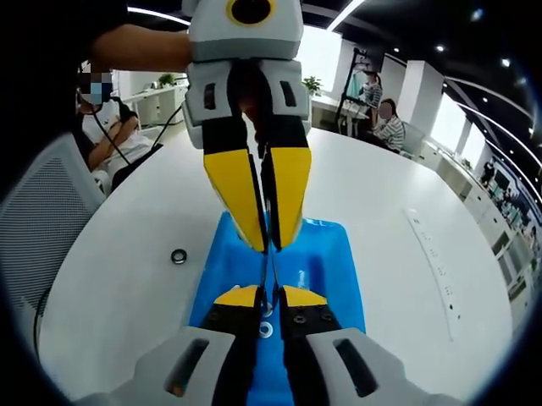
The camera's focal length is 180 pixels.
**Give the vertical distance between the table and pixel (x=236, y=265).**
About 0.0 cm.

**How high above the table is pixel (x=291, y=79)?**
About 17.2 cm.

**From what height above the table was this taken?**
About 17.1 cm.

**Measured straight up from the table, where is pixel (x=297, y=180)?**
About 12.8 cm.

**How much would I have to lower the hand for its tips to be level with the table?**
About 4.3 cm.

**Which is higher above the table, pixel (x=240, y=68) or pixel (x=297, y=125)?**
Pixel (x=240, y=68).

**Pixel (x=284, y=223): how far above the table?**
About 11.4 cm.

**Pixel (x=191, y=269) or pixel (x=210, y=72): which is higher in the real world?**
Pixel (x=210, y=72).

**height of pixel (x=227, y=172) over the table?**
About 13.0 cm.

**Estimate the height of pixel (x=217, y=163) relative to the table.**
About 13.2 cm.

